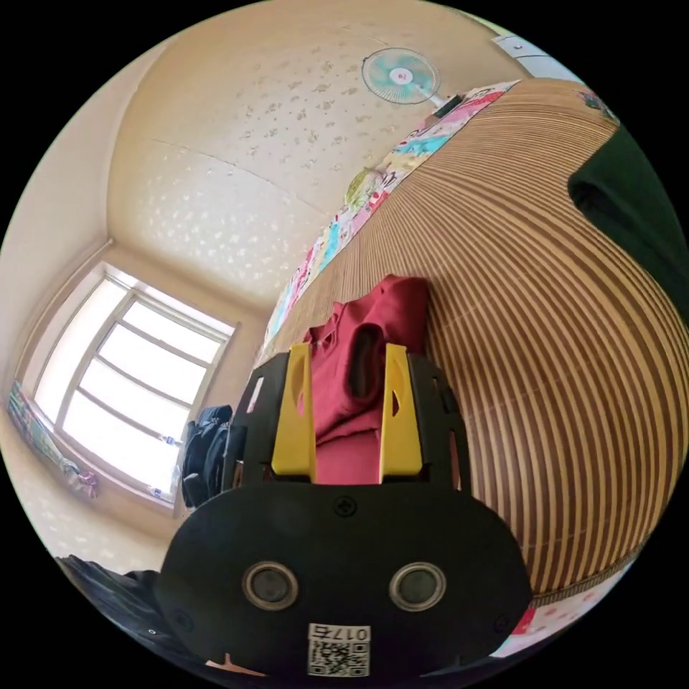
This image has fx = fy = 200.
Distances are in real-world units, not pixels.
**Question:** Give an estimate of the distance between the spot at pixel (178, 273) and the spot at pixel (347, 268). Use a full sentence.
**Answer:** Taking depth into account, the spot at pixel (178, 273) and the spot at pixel (347, 268) are 110.9 in apart.

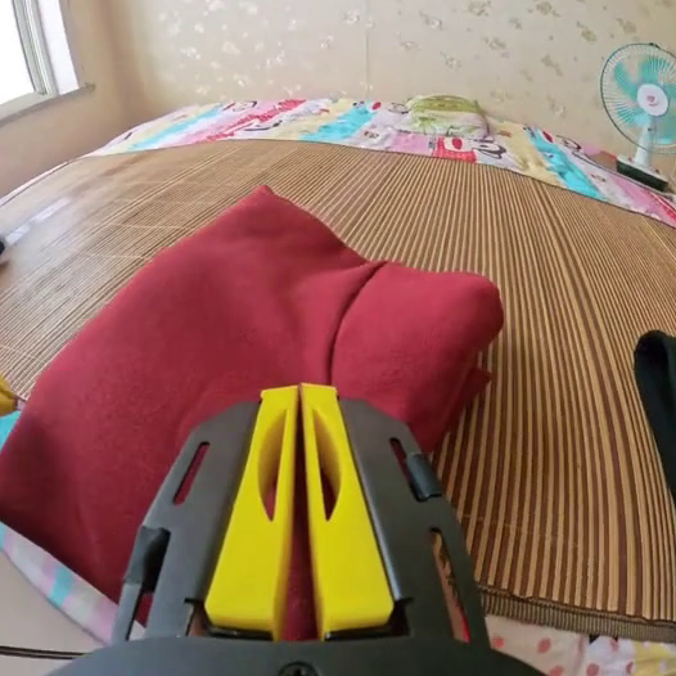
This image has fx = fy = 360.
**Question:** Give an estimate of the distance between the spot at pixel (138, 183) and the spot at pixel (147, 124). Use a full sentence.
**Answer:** Taking depth into account, the spot at pixel (138, 183) and the spot at pixel (147, 124) are 47.6 in apart.

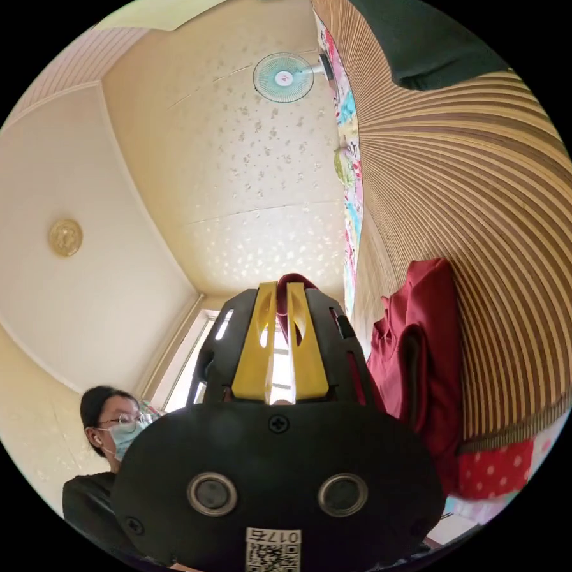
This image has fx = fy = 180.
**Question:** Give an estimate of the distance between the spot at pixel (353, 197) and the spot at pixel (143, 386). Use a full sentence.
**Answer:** Taking depth into account, the spot at pixel (353, 197) and the spot at pixel (143, 386) are 161.9 in apart.

